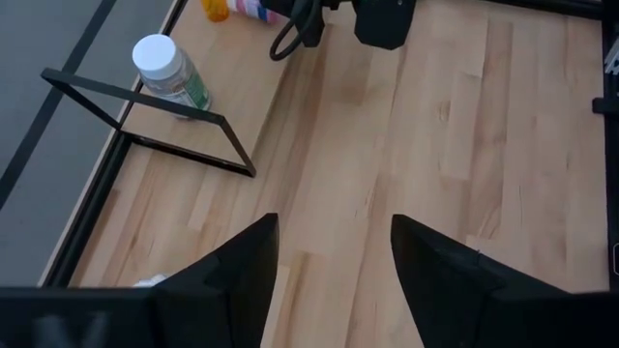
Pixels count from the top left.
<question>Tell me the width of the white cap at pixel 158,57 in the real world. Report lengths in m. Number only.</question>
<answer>0.047</answer>
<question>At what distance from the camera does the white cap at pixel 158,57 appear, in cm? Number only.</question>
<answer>34.9</answer>
